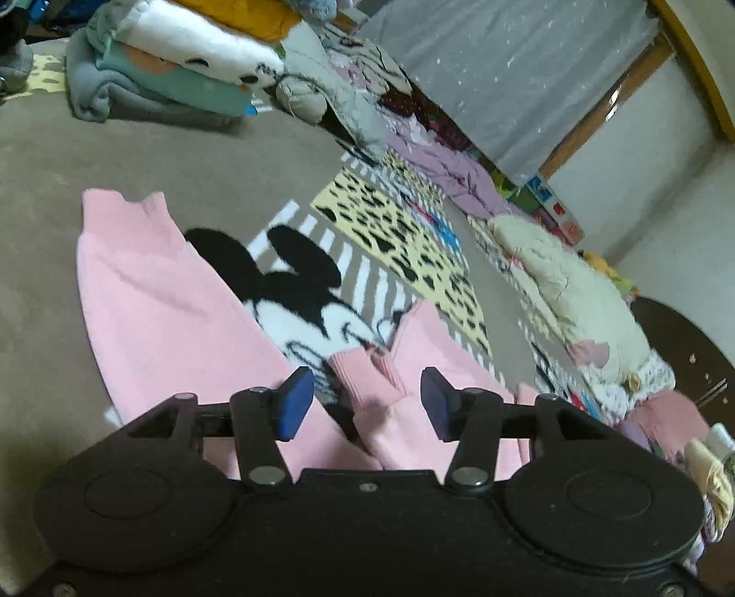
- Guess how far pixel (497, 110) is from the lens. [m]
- 1.430m
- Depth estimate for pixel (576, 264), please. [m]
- 1.099m
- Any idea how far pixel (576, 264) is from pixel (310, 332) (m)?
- 1.192m
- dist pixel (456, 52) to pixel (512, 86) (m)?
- 0.323m
